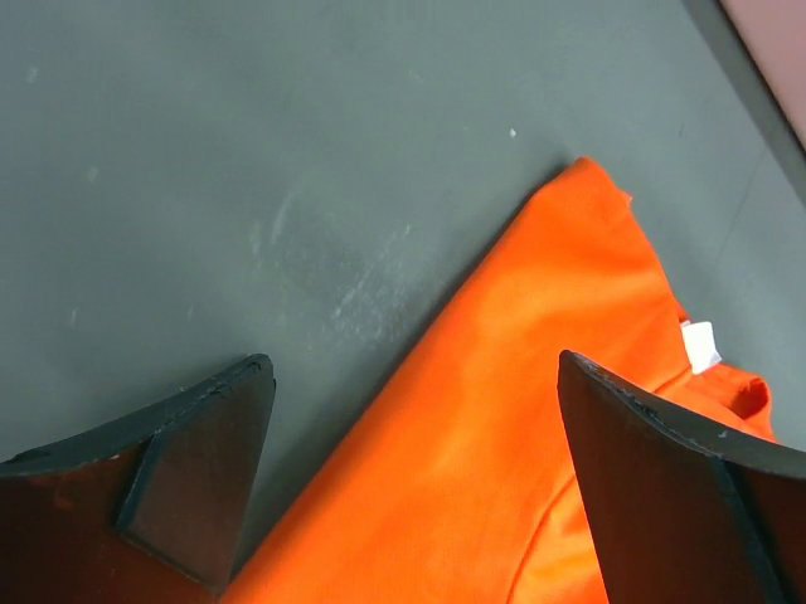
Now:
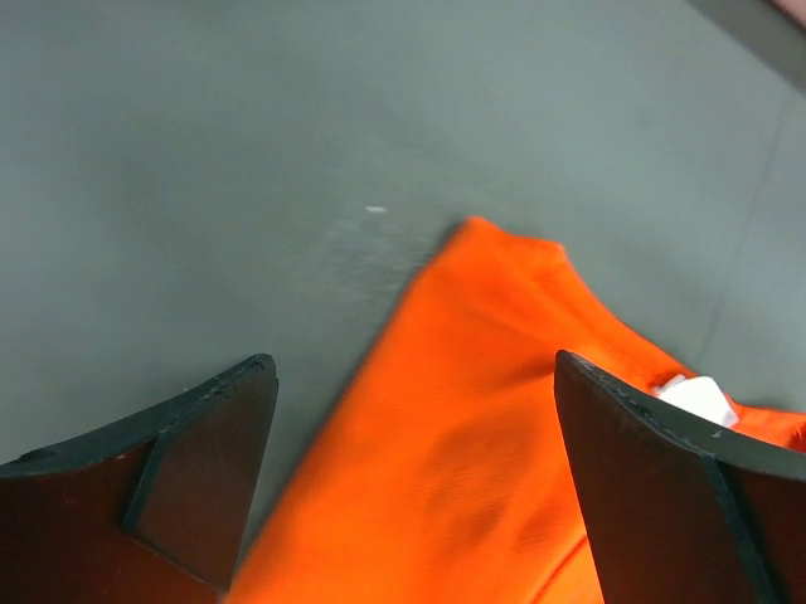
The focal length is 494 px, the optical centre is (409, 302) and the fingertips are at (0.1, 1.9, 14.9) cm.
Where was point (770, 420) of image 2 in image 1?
[730, 375]
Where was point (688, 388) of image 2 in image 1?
[693, 330]
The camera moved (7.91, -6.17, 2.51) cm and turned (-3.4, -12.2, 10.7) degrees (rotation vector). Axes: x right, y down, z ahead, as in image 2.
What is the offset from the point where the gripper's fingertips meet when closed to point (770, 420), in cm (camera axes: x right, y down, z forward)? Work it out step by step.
Same point in image 1: (730, 375)
Lens distortion: small
Corrected for the turn = (730, 375) rotated by (3.4, 12.2, -10.7) degrees = (912, 273)
Disparity in y = 273 − 420 = -147 px
Pixels from centre = 273 − 302 = -29 px
Depth = (focal length × move down − pixels from centre × move ahead) ÷ disparity = (494 × (-6.17) − (-29) × 2.51) ÷ (-147) = (-3047.98 − (-72.79)) ÷ (-147) = -2975.19 ÷ (-147) = 20.2 cm
Right of the camera ≈ 15.0 cm
Down from the camera ≈ 4.9 cm
Offset = (right, down, depth) − fingertips = (15.0, 4.9, 20.2) − (0.1, 1.9, 14.9) = (14.9, 3.0, 5.3) cm
Between the fingers? no
